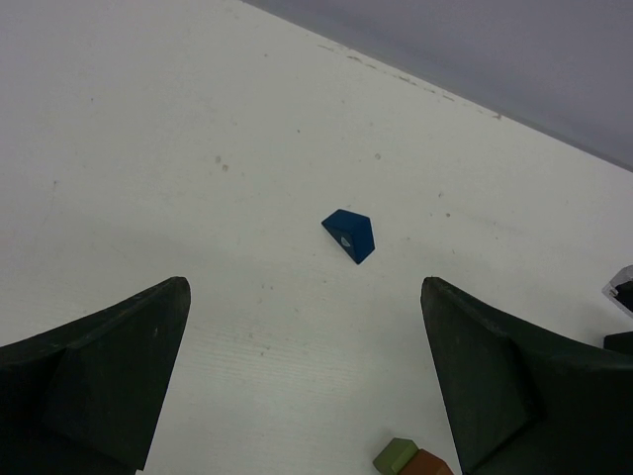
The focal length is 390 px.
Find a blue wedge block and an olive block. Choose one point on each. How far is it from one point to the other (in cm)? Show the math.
Blue wedge block: at (349, 235), depth ~ 37.2 cm
Olive block: at (397, 456), depth ~ 30.9 cm
Gap in the image plane ~ 18.3 cm
Depth gap = 37.2 - 30.9 = 6.3 cm
Straight-line distance = sqrt(gap in the image plane**2 + depth gap**2) = sqrt(18.3**2 + 6.3**2) = 19.4 cm
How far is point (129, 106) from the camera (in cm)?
36.7
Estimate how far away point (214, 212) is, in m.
0.356
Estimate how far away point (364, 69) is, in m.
0.506
